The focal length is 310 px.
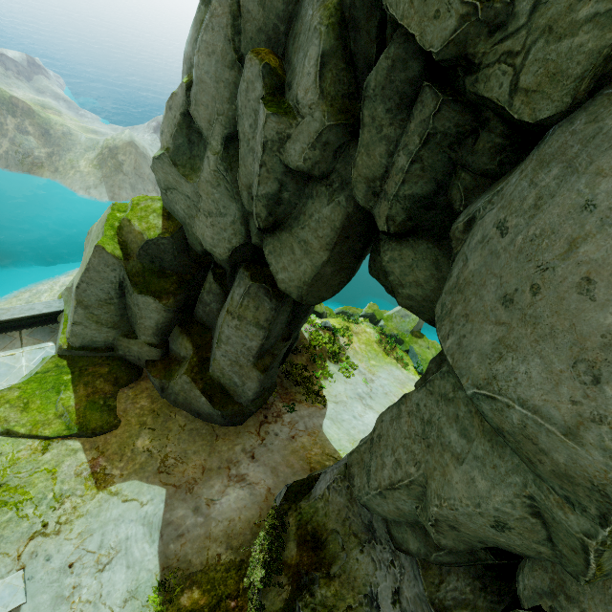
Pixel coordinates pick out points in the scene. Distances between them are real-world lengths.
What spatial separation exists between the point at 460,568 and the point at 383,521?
1718mm

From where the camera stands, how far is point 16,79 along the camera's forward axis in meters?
43.8

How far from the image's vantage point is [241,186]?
317 inches

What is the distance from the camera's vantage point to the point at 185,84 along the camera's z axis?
776 centimetres

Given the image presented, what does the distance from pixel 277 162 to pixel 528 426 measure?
613 cm

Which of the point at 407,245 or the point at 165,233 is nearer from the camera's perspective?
the point at 407,245

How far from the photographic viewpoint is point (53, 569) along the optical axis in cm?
881

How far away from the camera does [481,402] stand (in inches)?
107

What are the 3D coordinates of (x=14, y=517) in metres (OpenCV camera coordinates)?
(-8.79, 6.39, 9.23)

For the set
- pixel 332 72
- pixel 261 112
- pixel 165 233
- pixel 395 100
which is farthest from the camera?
pixel 165 233

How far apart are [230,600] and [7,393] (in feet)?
34.0

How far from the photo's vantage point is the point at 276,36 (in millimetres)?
6324

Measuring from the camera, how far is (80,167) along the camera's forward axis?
3744cm

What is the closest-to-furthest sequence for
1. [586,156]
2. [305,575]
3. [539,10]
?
[586,156], [539,10], [305,575]

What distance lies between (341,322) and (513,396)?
850 inches

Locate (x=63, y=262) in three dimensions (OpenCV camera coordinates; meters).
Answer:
(-26.09, -4.68, 32.94)

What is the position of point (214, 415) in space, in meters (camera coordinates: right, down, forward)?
(-3.74, 4.49, 12.55)

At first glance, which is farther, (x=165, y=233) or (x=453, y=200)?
(x=165, y=233)

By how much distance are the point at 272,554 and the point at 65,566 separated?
6.63 m

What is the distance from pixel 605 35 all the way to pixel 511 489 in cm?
374

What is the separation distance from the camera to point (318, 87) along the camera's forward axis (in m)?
5.27

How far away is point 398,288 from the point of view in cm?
587

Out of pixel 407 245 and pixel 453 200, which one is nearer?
pixel 453 200
